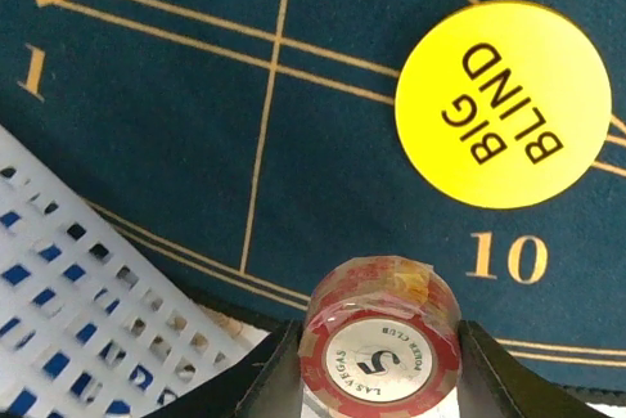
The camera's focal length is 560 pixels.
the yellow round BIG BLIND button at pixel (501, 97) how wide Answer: ~4.9cm
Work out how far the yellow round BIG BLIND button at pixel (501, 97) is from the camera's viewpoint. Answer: ~12.8cm
